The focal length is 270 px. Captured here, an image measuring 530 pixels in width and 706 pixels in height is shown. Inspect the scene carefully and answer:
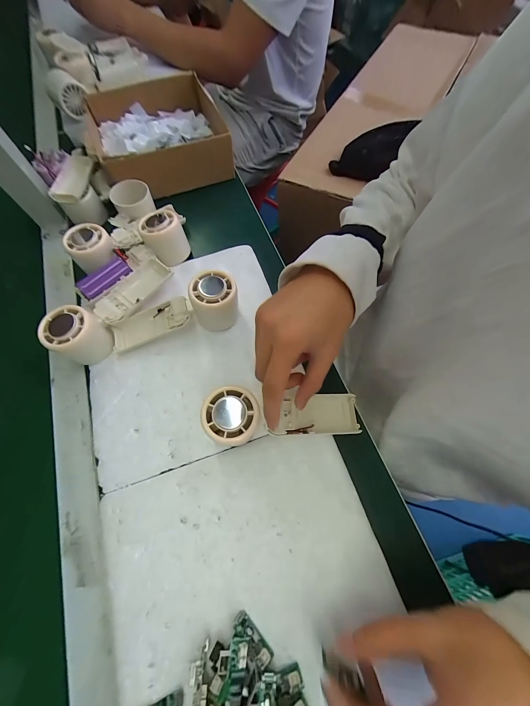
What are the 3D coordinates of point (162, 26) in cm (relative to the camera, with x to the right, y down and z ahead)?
(-21.3, -67.9, 55.5)

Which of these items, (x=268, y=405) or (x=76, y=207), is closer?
(x=268, y=405)

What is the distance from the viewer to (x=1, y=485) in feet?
1.22

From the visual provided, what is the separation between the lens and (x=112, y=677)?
8.95 inches

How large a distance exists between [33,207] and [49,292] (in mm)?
138

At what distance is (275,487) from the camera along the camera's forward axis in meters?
0.28

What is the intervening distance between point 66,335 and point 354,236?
0.32 m

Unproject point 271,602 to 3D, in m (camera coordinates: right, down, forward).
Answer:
(0.005, 0.220, 0.236)

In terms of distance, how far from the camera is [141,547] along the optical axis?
0.26 m

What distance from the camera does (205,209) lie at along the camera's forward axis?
1.482ft

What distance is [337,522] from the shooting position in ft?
0.85

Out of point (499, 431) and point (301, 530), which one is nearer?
point (499, 431)

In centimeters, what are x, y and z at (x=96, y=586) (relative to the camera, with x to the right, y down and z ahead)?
(-15.9, 22.1, 25.2)

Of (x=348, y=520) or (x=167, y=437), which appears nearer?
(x=348, y=520)

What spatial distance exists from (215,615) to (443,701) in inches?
6.78

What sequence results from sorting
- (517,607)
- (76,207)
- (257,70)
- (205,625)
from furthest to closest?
(257,70) → (76,207) → (205,625) → (517,607)

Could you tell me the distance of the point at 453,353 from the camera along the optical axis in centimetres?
22.3

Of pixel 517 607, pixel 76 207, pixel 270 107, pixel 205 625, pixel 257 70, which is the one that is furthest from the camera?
pixel 270 107

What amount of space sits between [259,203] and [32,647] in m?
1.20

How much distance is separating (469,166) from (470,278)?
7.4cm

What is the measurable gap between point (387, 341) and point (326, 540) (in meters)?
0.21

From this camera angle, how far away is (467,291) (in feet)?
0.67

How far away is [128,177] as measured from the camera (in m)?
0.41
